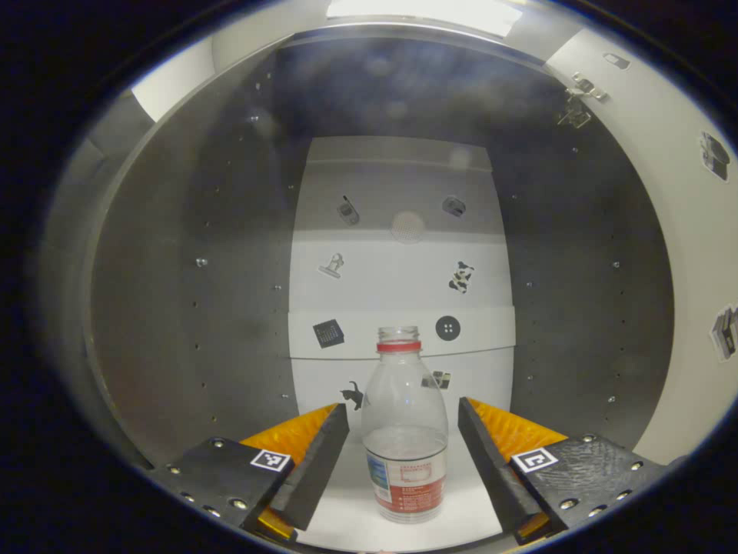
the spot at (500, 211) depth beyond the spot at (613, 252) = 24.3 cm.
